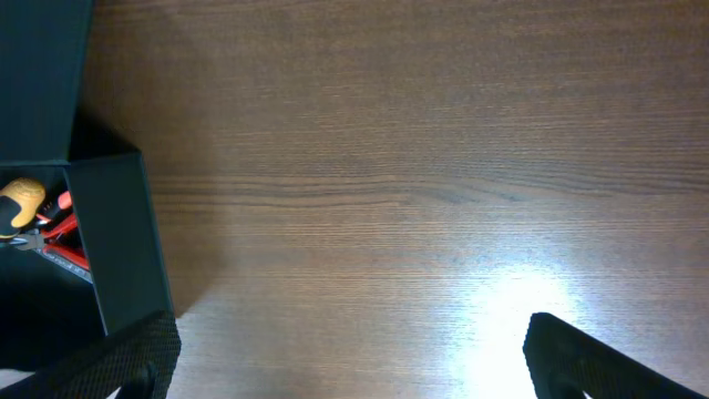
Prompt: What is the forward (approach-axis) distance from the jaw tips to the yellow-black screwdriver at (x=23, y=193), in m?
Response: 0.222m

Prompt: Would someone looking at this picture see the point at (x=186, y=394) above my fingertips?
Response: no

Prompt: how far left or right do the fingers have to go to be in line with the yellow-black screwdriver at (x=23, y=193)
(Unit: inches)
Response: left by 11.8in

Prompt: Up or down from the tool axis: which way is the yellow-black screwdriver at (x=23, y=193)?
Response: down

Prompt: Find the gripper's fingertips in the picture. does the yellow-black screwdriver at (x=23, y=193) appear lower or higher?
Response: higher

